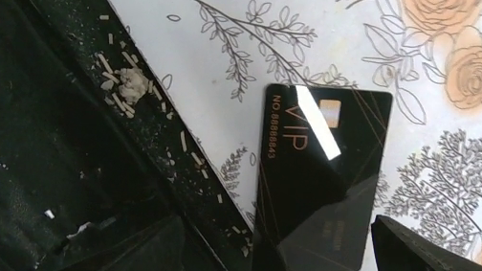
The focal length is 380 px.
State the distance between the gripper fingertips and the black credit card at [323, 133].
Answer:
Roughly 4.2cm.
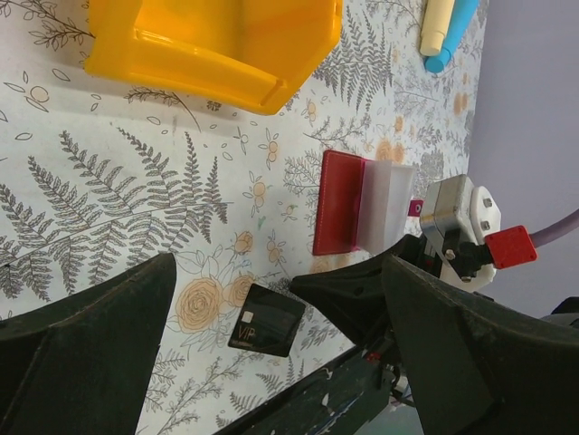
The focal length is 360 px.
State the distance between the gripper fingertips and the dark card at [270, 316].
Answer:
Roughly 18.0cm.
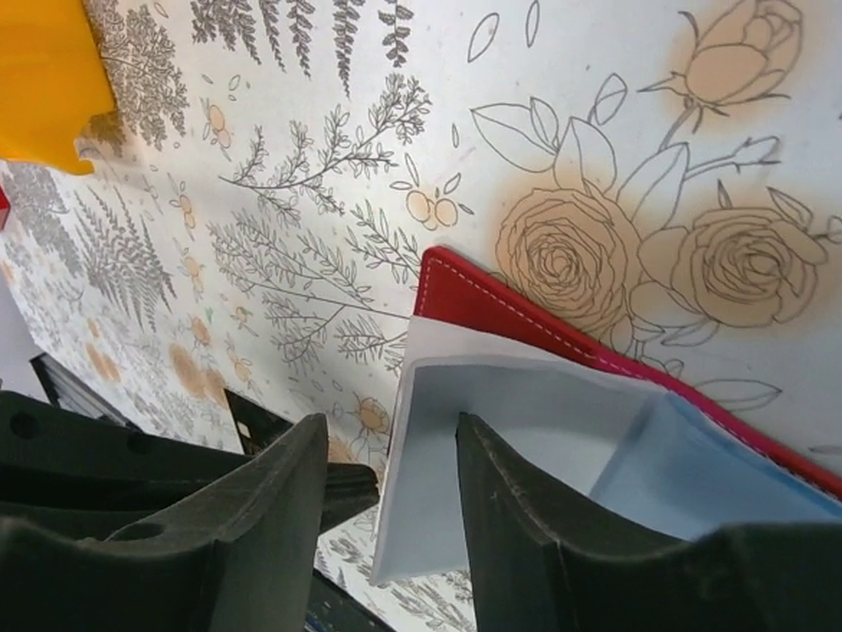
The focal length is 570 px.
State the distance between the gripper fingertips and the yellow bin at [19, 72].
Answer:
Roughly 22.8cm.
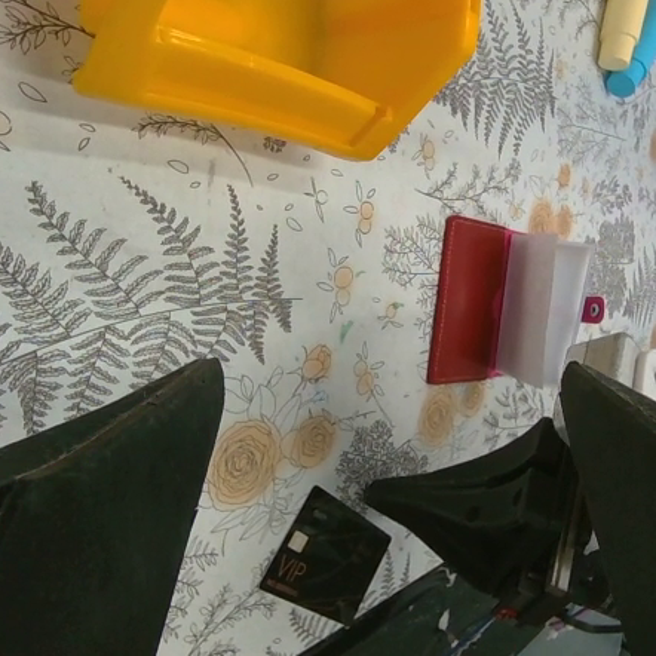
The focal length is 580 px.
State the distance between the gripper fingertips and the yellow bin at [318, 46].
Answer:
Roughly 16.9cm.
